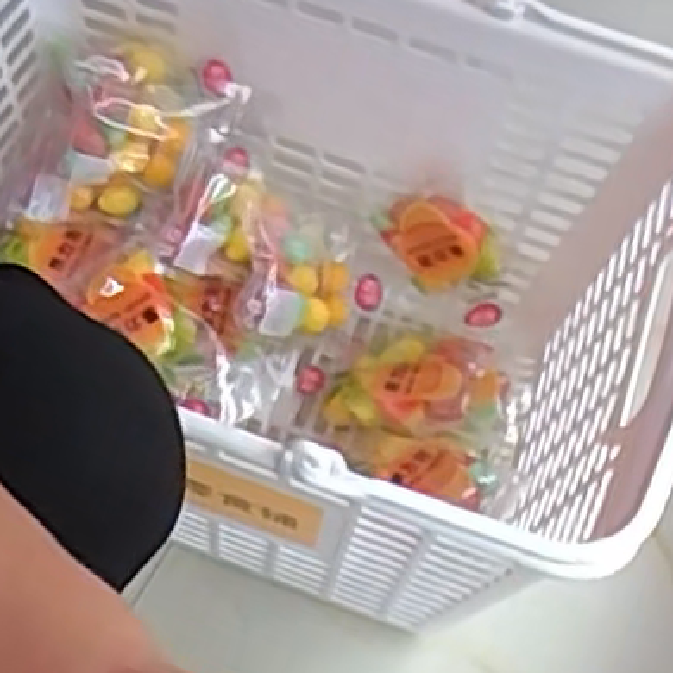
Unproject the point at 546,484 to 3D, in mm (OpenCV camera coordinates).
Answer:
(109, 77, 613)

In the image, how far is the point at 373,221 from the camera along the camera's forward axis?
0.738 meters

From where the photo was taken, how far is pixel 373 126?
0.706 meters

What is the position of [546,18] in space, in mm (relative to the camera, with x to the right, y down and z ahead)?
(111, -170, 629)

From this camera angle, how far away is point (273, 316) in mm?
688

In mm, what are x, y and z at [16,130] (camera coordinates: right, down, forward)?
(-204, -132, 726)

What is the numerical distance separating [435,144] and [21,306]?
37.6 cm

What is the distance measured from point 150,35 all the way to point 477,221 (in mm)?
231

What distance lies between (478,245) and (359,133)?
101 millimetres

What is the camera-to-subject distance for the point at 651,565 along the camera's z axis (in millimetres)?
712

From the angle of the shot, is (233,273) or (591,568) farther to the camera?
(233,273)

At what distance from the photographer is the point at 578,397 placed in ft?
2.100

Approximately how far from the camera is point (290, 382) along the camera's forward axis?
0.731m

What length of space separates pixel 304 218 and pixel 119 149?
12.2 cm

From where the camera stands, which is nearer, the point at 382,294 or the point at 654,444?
the point at 654,444

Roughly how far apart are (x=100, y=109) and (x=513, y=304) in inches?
11.30

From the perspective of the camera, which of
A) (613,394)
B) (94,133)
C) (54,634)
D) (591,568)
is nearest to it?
(54,634)

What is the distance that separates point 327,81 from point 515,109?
11.4cm

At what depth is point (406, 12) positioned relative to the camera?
2.093 feet

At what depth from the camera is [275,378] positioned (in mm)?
719

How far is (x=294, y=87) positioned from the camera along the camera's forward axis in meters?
0.704

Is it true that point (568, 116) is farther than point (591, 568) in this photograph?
Yes

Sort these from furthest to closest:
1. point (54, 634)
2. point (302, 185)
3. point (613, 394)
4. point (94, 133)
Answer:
point (302, 185) > point (94, 133) > point (613, 394) > point (54, 634)
